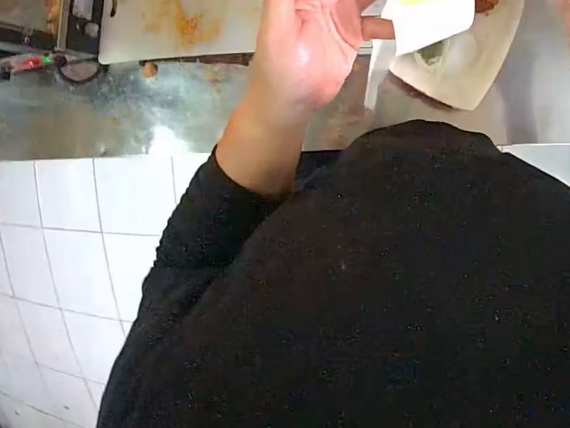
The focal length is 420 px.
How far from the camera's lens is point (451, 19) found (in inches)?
9.25

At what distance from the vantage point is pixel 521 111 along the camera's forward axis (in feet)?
2.20

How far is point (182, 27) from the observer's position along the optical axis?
0.58 metres

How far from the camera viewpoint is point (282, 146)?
288mm

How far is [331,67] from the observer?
26.8 centimetres

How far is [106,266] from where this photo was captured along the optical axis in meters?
1.77

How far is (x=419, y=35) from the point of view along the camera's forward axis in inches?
9.64

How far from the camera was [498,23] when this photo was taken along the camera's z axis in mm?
449
